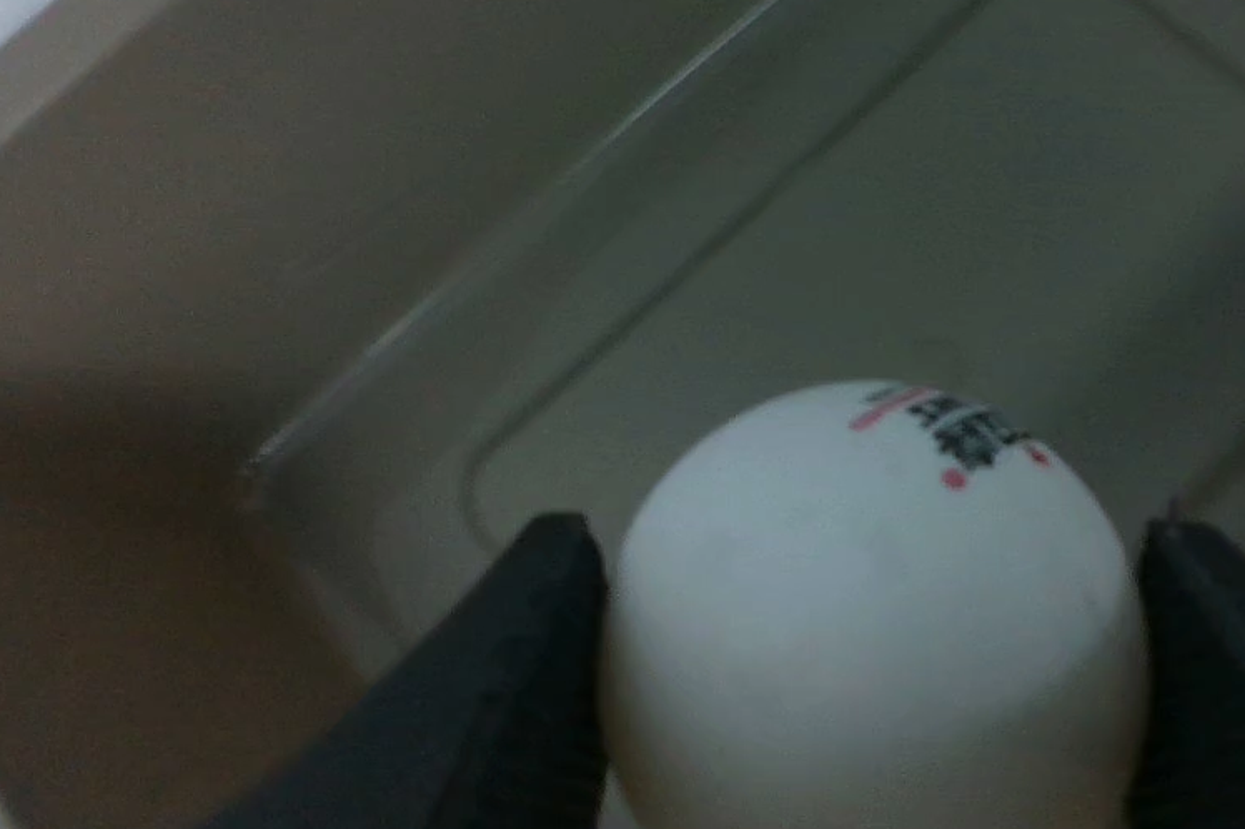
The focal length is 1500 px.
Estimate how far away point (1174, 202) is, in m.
0.29
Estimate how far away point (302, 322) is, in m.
0.30
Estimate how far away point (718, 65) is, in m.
0.32
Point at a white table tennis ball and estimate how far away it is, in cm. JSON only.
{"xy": [879, 668], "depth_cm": 9.4}
